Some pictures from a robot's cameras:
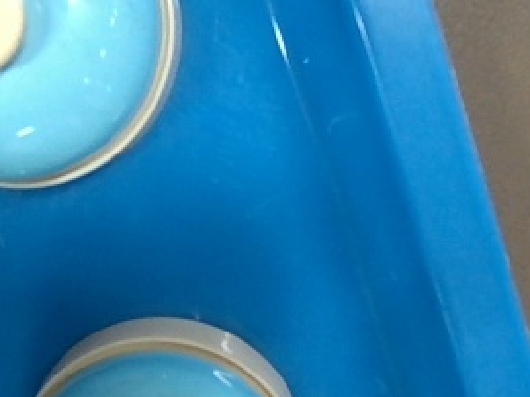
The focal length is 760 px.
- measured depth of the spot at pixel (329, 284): 16.9 centimetres
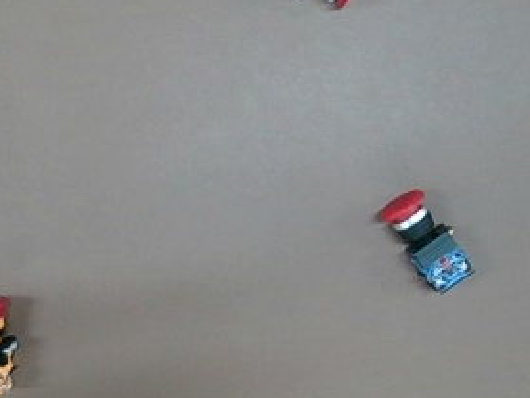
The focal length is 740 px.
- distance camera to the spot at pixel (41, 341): 60.1 centimetres
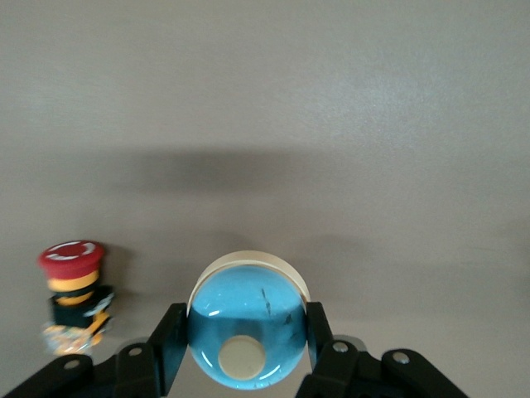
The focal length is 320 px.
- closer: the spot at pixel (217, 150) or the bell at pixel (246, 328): the bell at pixel (246, 328)
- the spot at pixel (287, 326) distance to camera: 13.6 centimetres
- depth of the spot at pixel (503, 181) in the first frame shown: 17.1 centimetres
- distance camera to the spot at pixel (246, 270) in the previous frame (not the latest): 60.8 centimetres
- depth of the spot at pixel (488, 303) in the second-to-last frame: 62.1 centimetres
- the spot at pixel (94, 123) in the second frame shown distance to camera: 59.8 centimetres
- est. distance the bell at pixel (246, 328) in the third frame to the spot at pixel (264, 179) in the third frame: 10.7 centimetres
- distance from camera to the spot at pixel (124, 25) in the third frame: 20.4 centimetres
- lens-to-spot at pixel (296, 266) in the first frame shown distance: 16.8 centimetres
